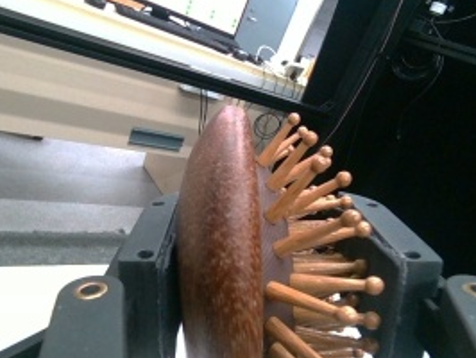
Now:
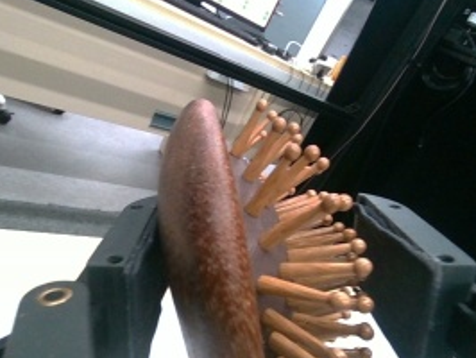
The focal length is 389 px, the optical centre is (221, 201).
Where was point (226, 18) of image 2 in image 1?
[196, 30]
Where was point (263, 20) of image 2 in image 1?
[232, 28]
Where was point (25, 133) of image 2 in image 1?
[5, 162]
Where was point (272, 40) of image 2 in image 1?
[243, 46]
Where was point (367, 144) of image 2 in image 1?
[346, 140]
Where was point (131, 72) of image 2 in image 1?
[103, 92]
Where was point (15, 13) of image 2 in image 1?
out of view
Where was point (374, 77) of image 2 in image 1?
[346, 74]
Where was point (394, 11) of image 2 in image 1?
[357, 7]
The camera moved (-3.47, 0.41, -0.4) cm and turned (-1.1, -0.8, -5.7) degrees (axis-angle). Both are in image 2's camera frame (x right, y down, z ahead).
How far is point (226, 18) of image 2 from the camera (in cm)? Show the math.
Match in image 1: (196, 30)
Lens distortion: small
Corrected for the turn = (196, 30) rotated by (1.1, 0.8, 5.7) degrees = (219, 20)
Disparity in x = 219 − 226 = -7 px, too small to triangulate
Estimated depth ≈ 152.7 cm
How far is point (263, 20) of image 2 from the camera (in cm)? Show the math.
Match in image 1: (232, 28)
Lens distortion: small
Corrected for the turn = (232, 28) rotated by (1.1, 0.8, 5.7) degrees = (255, 21)
Disparity in x = 255 − 263 = -8 px, too small to triangulate
Estimated depth ≈ 164.1 cm
